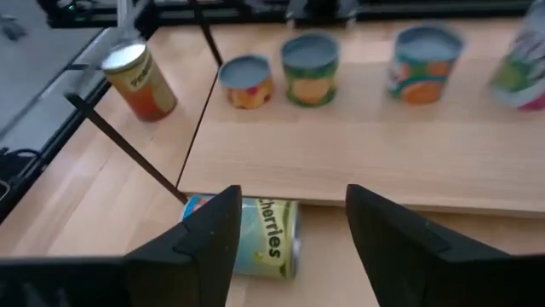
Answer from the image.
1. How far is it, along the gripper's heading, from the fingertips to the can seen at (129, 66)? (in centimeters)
25.9 cm
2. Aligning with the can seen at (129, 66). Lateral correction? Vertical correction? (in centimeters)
Left 18.7 cm / up 3.6 cm
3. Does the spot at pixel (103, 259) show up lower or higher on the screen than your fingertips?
Lower
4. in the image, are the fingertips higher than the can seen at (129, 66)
No
